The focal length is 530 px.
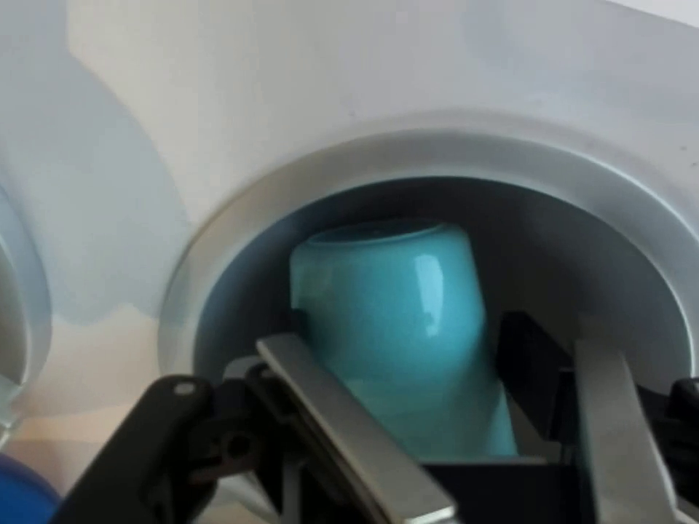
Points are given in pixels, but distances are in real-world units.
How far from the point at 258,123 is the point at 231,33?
0.020 metres

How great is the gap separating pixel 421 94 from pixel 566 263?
0.058 meters

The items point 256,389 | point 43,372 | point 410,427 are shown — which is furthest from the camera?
point 43,372

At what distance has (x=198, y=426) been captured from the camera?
9.9 cm

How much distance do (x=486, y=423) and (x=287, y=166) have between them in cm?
8.4

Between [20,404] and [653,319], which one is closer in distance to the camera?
[653,319]

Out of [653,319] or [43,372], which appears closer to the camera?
[653,319]

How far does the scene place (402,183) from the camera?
0.128m

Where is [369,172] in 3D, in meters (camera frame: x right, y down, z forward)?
(0.004, -0.021, 0.125)

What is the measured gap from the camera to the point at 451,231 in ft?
0.435

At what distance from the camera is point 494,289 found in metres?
0.148

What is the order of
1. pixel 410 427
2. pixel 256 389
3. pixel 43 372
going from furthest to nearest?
1. pixel 43 372
2. pixel 410 427
3. pixel 256 389

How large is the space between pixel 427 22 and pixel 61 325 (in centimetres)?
13.1

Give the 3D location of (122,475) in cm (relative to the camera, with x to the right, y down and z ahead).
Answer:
(-3.6, 3.4, 8.2)

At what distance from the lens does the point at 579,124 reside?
0.119 m

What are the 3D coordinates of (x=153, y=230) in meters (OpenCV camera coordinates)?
(-0.052, -0.008, 0.137)

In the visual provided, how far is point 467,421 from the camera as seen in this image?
0.453ft

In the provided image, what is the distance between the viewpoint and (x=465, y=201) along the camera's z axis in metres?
0.131

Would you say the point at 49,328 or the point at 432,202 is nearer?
the point at 432,202

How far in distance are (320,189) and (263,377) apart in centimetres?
4.6

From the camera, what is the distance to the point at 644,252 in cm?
13.1

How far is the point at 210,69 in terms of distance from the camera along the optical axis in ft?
0.384

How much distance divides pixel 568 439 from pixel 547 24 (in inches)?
3.64
